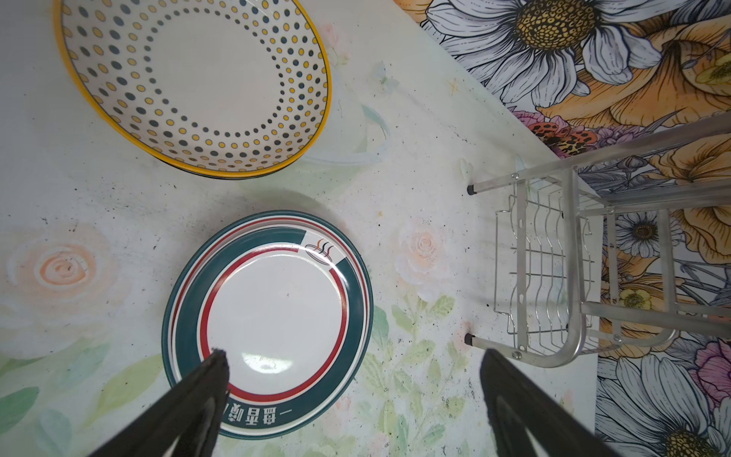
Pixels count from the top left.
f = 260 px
**Question:** Checking: how far is the spot at pixel (487,373) from my camera right now?
A: 43 mm
B: 20 mm
C: 197 mm
D: 92 mm
**Answer:** D

**Question:** What depth does the camera see the teal-and-red ringed plate located at (269,320) at?
A: 263 mm
B: 575 mm
**Answer:** A

**Question:** The yellow dotted plate located at (194,82) to the spot at pixel (625,88), how far?
A: 2283 mm
B: 4309 mm
C: 641 mm
D: 1210 mm
**Answer:** C

**Question:** So how far away from us is the yellow dotted plate located at (194,82) in this picture?
A: 127 mm
B: 237 mm
C: 445 mm
D: 67 mm
**Answer:** B

**Question:** What's the depth of the spot at pixel (557,82) in this frame?
A: 742 mm
B: 278 mm
C: 454 mm
**Answer:** C

